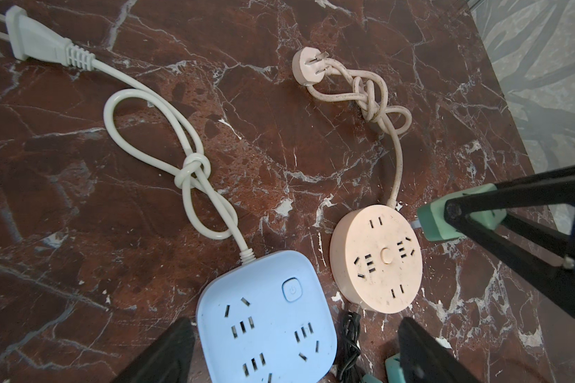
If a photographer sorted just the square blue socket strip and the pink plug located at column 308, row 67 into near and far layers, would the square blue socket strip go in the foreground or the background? The foreground
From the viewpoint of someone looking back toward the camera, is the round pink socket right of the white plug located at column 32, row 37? No
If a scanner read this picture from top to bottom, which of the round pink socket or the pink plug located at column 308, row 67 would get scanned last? The round pink socket
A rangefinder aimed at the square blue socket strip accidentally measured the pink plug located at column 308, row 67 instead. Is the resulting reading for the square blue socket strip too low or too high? Too high
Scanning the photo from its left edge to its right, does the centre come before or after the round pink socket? Before
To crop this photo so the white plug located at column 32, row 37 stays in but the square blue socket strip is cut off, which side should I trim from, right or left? Right
